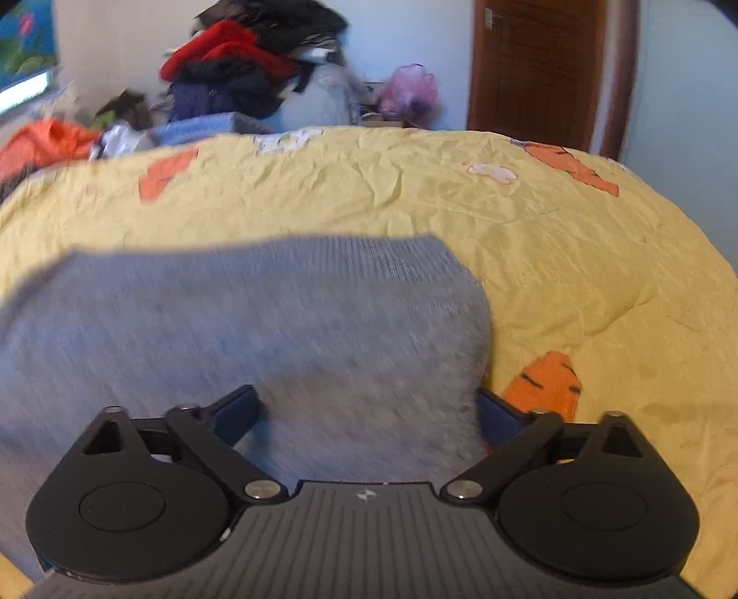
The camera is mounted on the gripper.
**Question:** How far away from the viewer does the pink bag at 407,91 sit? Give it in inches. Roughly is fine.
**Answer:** The pink bag at 407,91 sits about 61 in away.

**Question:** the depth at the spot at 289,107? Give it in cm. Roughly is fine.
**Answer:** The camera is 141 cm from the spot at 289,107.

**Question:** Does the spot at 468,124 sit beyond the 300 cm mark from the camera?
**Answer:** No.

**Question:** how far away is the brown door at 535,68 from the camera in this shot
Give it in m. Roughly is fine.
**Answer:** I'd estimate 1.53 m.

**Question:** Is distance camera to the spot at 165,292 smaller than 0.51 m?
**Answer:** Yes.

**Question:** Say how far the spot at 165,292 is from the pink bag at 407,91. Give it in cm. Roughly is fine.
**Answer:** ~179 cm

